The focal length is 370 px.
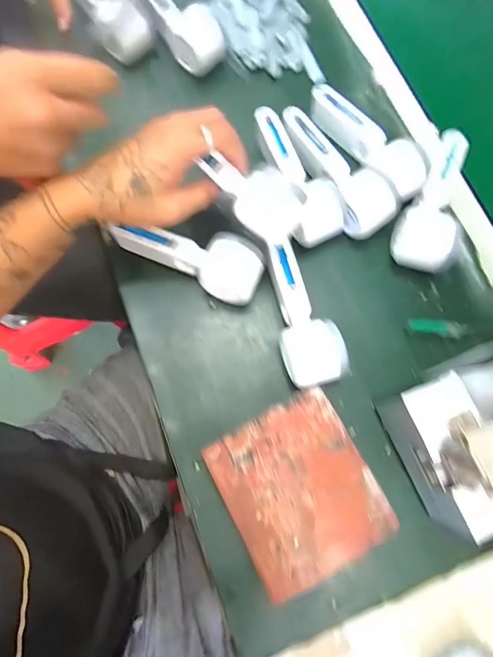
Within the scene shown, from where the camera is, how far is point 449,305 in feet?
1.393

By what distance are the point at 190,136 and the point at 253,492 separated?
31.7 centimetres

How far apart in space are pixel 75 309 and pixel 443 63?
2156mm

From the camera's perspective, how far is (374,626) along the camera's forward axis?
399mm

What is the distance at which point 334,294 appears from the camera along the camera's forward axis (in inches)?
18.37

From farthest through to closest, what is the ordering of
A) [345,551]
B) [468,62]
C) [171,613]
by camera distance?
[468,62], [171,613], [345,551]

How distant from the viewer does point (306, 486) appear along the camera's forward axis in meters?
0.337

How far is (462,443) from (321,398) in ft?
0.396

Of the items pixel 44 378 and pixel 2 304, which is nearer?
pixel 2 304

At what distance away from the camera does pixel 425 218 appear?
0.411m

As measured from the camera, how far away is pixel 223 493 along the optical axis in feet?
1.099

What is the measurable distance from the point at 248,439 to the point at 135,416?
0.819ft

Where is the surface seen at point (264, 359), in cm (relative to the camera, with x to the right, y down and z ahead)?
(1.9, 3.4, 39.7)

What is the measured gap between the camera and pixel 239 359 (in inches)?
15.84

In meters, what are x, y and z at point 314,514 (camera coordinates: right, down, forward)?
(0.061, 0.167, 0.332)

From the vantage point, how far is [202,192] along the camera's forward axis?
353 mm

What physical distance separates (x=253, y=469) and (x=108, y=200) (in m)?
0.270

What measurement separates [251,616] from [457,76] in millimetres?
2352

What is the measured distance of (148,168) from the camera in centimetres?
30.7

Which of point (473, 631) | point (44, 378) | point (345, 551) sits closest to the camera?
point (345, 551)

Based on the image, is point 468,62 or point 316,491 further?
point 468,62

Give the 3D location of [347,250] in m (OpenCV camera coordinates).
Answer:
(0.122, -0.094, 0.444)

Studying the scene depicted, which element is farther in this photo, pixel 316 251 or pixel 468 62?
pixel 468 62
